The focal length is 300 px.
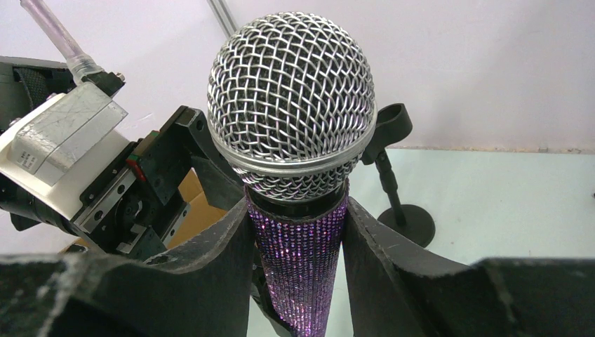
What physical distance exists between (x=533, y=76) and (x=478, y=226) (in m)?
0.28

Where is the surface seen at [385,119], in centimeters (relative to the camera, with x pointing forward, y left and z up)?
(45.2, -12.8, 7.6)

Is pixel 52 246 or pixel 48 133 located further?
pixel 52 246

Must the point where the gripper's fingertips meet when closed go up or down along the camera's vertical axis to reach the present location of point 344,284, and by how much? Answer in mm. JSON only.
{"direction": "down", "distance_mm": 185}

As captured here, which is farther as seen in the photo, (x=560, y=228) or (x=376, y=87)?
(x=376, y=87)

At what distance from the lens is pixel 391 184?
1.628 feet

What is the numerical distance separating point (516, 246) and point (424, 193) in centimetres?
19.0

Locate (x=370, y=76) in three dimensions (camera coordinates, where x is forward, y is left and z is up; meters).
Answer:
(0.086, -0.020, 0.026)

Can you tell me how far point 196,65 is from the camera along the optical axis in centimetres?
76.2

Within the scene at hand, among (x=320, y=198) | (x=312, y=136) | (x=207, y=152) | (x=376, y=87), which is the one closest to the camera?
(x=312, y=136)

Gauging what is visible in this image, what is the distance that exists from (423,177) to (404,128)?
0.26m

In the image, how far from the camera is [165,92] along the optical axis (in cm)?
70.9

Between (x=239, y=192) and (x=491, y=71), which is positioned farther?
(x=491, y=71)

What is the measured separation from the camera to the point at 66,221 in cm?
20.3

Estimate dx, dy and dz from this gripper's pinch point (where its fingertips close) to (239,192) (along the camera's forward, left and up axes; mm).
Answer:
(97, 49, -2)

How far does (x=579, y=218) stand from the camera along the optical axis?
1.493ft

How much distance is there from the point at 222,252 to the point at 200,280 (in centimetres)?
1.8

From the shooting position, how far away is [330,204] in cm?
10.5

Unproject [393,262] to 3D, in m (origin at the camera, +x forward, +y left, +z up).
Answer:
(0.071, -0.022, -0.022)

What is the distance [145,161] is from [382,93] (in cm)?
62.0

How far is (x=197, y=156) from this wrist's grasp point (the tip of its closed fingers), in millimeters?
118

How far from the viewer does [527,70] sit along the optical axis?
1.724ft

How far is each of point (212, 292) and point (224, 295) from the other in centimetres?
1.2

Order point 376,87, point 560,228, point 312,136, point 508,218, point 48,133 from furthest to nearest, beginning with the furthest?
point 376,87, point 508,218, point 560,228, point 48,133, point 312,136

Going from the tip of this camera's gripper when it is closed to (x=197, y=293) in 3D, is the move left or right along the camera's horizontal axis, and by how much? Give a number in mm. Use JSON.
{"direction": "left", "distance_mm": 21}

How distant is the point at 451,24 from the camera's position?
0.54 m

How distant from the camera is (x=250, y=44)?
78 millimetres
